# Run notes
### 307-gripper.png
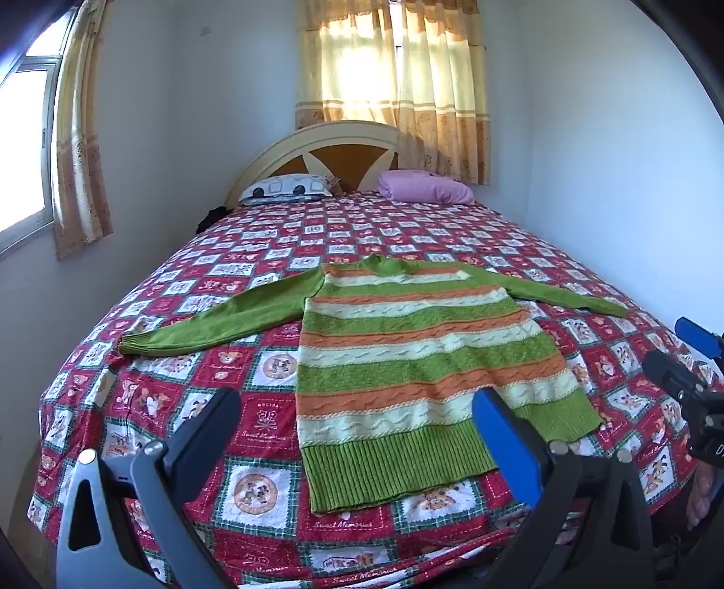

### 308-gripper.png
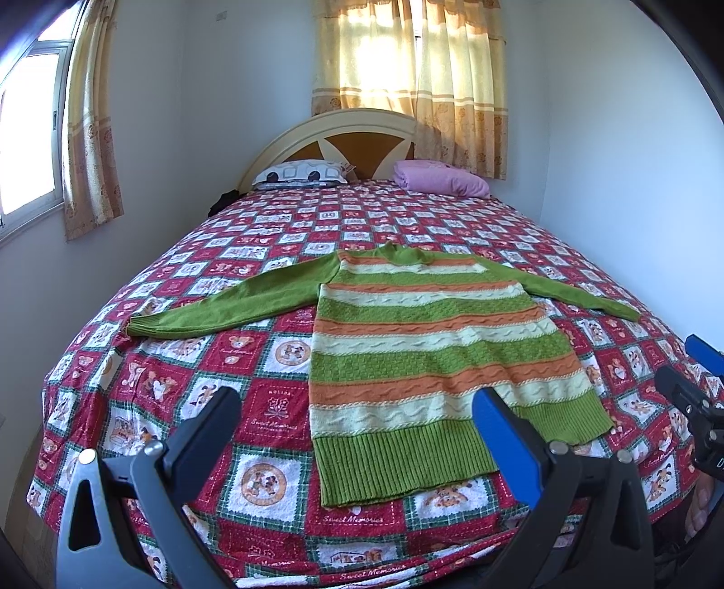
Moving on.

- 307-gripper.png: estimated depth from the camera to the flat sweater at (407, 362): 0.388 m
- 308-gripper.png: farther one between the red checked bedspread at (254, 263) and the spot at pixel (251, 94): The spot at pixel (251, 94)
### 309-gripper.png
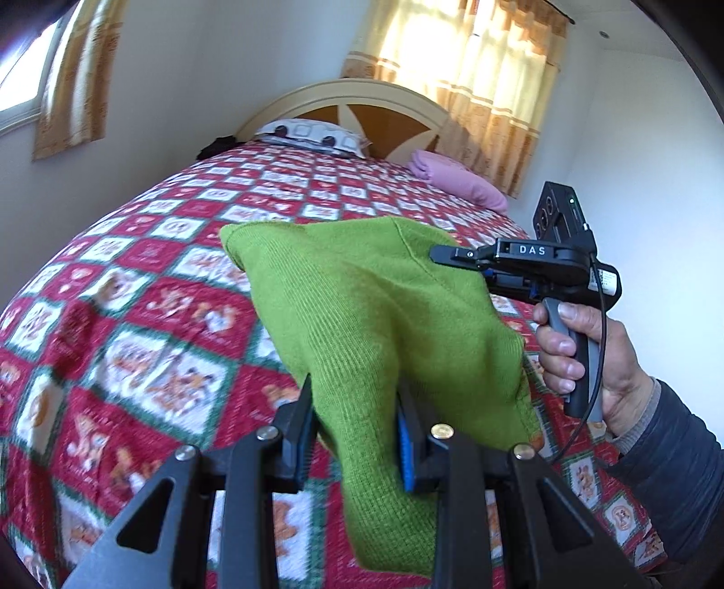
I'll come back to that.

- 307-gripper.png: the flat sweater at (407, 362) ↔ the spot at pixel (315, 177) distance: 1.545 m
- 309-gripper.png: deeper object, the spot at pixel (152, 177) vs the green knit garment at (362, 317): The spot at pixel (152, 177)
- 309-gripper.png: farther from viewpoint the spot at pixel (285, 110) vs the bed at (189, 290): The spot at pixel (285, 110)
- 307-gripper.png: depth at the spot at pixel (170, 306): 0.547 m
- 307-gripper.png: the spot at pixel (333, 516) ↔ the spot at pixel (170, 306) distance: 0.564 m
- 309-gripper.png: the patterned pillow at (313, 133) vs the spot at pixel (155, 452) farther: The patterned pillow at (313, 133)
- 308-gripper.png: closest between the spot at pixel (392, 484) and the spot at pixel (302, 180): The spot at pixel (392, 484)
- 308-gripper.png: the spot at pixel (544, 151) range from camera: 1.681 m
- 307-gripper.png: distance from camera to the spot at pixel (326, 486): 0.239 m
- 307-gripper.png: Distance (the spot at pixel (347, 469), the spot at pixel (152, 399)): 0.291 m
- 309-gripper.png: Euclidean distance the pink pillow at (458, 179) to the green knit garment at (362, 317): 1.467 m
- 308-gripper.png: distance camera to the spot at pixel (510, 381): 0.313 m
